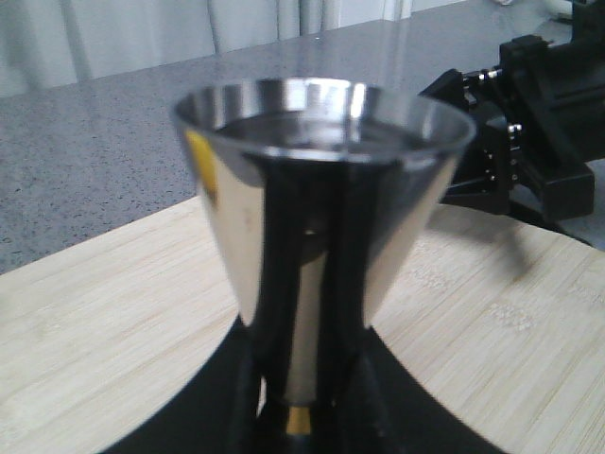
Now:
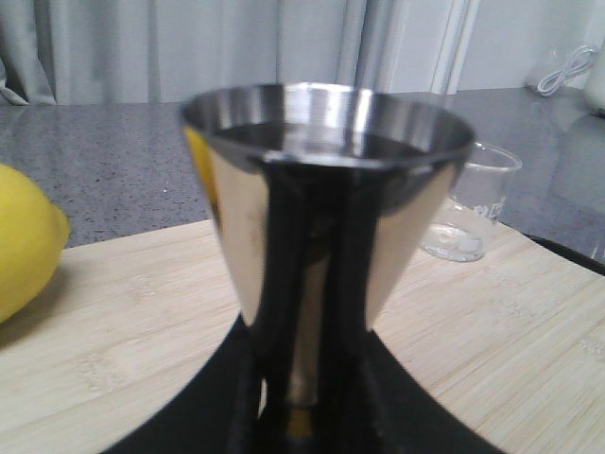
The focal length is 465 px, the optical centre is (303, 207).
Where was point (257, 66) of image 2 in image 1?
[188, 23]
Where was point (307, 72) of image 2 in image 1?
[245, 20]
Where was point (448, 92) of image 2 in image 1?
[402, 15]
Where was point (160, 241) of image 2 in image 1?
[69, 261]
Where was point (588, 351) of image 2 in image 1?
[497, 316]
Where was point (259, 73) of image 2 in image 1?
[192, 30]
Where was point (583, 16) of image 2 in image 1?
out of view
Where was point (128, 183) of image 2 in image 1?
[49, 188]
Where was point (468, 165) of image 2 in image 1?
hidden
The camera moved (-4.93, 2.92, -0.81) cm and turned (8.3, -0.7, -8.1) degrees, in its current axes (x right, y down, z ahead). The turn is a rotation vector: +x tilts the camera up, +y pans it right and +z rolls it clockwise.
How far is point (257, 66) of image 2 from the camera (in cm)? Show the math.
In image 1: (188, 23)
Lens distortion: small
Without the rotation = (188, 23) rotated by (-8.3, 0.7, 8.1) degrees = (220, 84)
Parallax in x = 220 - 257 = -37 px
Pixels from centre = 220 - 303 = -83 px
Depth = (focal length · move right - pixels from centre · move ahead) / parallax = (465 · (-4.93) - (-83) · (-0.81)) / (-37) = (-2292.45 - 67.23) / (-37) = -2359.68 / (-37) = 63.8 cm
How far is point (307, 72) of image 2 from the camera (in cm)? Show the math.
In image 1: (245, 20)
Lens distortion: small
Without the rotation = (245, 20) rotated by (-8.3, 0.7, 8.1) degrees = (274, 89)
Parallax in x = 274 - 307 = -33 px
Pixels from centre = 274 - 303 = -29 px
Depth = (focal length · move right - pixels from centre · move ahead) / parallax = (465 · (-4.93) - (-29) · (-0.81)) / (-33) = (-2292.45 - 23.49) / (-33) = -2315.94 / (-33) = 70.2 cm
